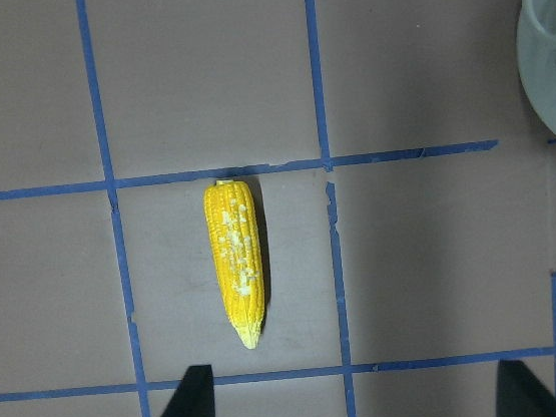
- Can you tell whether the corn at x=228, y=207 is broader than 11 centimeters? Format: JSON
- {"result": false}
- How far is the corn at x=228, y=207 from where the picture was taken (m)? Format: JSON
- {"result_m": 0.463}
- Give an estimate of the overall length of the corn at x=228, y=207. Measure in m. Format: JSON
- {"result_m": 0.185}
